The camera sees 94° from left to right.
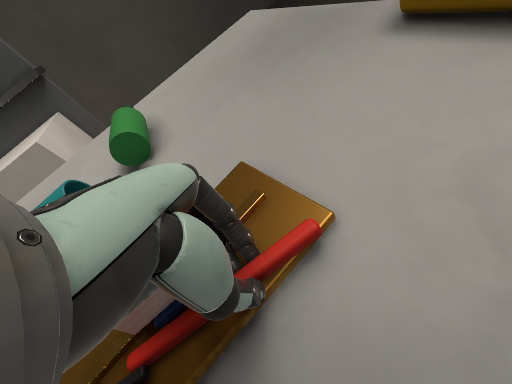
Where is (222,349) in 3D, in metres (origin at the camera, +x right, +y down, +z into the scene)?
(-0.024, 0.112, 0.169)

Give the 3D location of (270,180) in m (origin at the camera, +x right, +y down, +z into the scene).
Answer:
(0.015, -0.012, 0.240)

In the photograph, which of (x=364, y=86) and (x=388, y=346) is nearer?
(x=388, y=346)

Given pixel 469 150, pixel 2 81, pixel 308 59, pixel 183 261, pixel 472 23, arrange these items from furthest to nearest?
1. pixel 2 81
2. pixel 308 59
3. pixel 472 23
4. pixel 469 150
5. pixel 183 261

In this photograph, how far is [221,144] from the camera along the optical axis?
0.350 metres

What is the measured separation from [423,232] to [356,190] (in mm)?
57

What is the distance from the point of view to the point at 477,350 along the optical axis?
115 mm

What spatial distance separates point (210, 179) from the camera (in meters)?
0.311

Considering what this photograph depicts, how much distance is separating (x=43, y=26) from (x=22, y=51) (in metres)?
0.434

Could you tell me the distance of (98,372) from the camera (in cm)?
19.4

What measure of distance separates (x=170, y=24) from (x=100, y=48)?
1.065m

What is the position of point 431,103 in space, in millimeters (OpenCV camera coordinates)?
(157, -79, 212)

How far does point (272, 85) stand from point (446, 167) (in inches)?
11.08

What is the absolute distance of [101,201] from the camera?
0.230ft

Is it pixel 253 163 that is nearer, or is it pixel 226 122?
pixel 253 163

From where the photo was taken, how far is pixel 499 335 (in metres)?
0.114

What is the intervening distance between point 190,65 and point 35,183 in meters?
1.976

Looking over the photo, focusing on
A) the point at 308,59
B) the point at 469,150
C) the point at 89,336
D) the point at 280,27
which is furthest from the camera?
the point at 280,27

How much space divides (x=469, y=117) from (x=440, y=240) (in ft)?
0.361

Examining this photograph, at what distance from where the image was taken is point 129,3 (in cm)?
327.4

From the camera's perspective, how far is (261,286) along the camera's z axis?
16.2cm

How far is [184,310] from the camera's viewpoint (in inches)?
7.82

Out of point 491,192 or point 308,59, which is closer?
point 491,192
